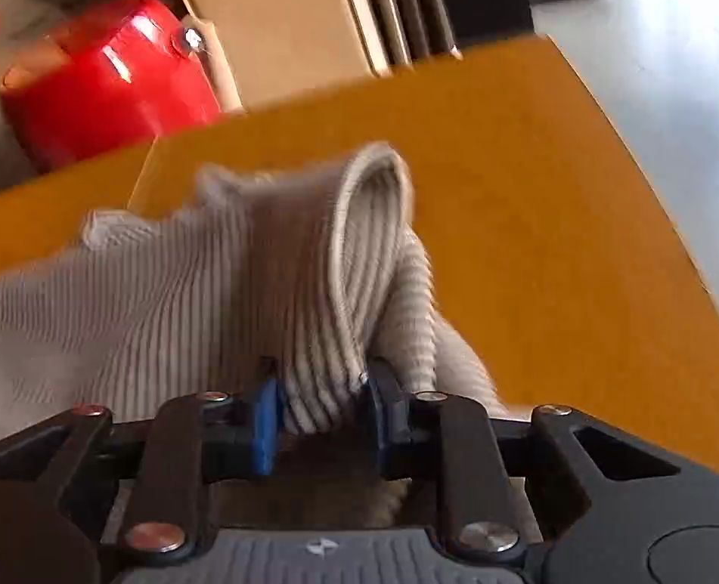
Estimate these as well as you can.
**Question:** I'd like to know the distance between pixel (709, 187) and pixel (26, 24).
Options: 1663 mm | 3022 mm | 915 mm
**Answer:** 1663 mm

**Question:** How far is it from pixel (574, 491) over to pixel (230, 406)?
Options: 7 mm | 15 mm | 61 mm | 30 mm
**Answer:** 61 mm

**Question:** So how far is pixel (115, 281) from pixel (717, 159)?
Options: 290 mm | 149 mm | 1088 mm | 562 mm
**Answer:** 1088 mm

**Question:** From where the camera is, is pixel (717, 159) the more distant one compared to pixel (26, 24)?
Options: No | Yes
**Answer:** No

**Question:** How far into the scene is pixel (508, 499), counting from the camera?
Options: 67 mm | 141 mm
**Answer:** 67 mm

